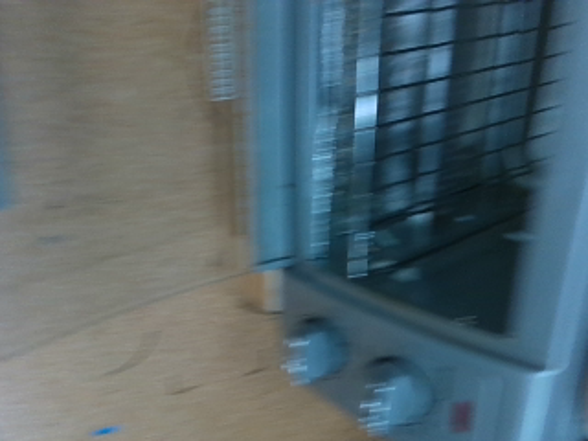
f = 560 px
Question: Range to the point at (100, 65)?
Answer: 33.1 cm, roughly.

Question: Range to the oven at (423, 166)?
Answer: 41.5 cm, roughly.

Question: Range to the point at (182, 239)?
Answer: 40.0 cm, roughly.

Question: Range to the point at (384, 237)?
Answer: 38.5 cm, roughly.

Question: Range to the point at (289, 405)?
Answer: 52.4 cm, roughly.

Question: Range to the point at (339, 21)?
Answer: 32.0 cm, roughly.

